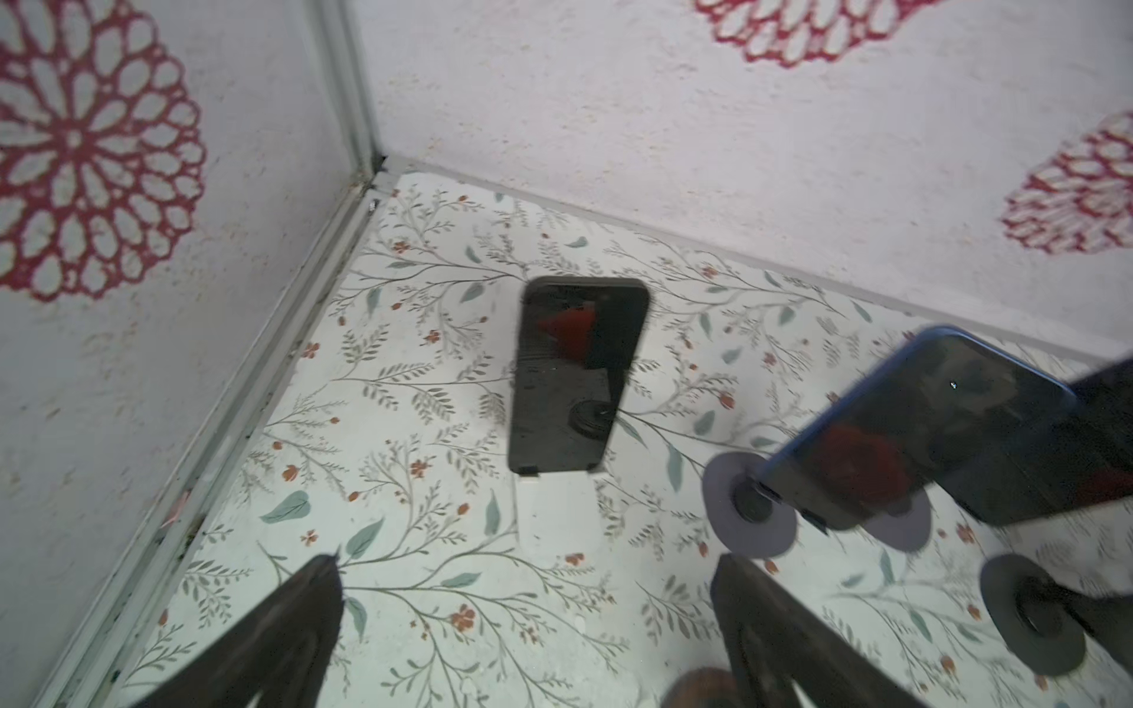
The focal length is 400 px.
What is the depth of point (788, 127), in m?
0.354
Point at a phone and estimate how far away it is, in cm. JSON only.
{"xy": [584, 315], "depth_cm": 21.1}
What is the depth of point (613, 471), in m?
0.332
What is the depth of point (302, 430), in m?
0.319
